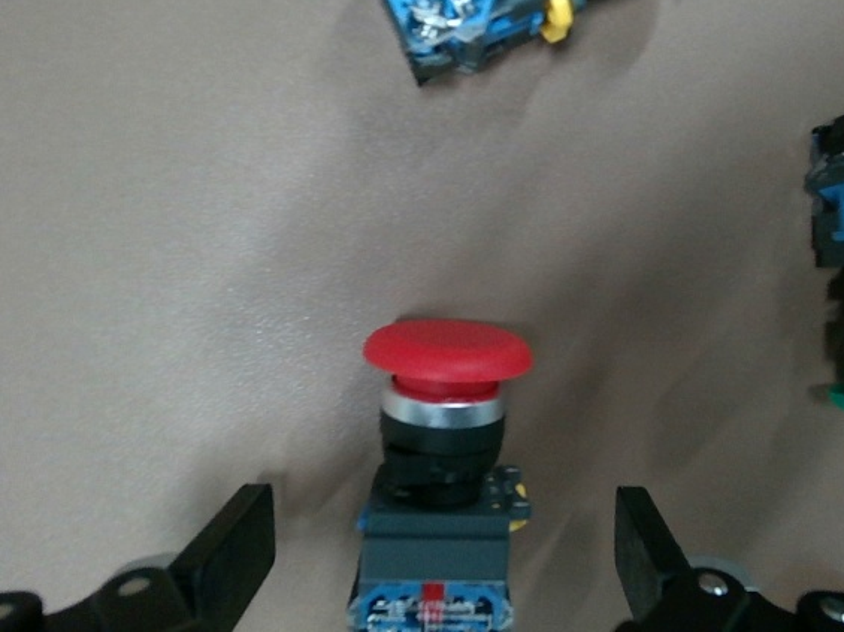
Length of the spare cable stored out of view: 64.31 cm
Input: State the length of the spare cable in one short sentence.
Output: The spare cable is 64.31 cm long.
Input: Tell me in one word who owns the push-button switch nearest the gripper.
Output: Unknown
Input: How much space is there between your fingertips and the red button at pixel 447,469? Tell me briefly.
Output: Around 4.4 cm to the red button at pixel 447,469.
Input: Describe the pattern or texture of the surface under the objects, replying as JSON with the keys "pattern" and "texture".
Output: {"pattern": "plain", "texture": "finely grained"}
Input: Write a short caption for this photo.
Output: Mushroom push button between gripper fingers
